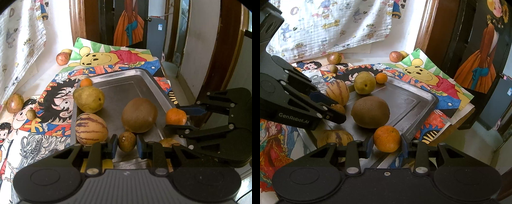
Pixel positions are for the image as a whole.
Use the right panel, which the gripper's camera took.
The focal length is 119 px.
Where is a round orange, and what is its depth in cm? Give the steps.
Pixel: (386, 138)
Opposite edges: (387, 125), (387, 152)
Size in pixels = 152 - 125 = 27 px
Physical size ≈ 3.2 cm
Depth = focal length · physical size / size in pixels = 119 · 3.2 / 27 = 14.1 cm
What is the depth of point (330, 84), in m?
0.207
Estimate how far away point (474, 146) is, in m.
1.030
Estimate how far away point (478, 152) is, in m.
0.969
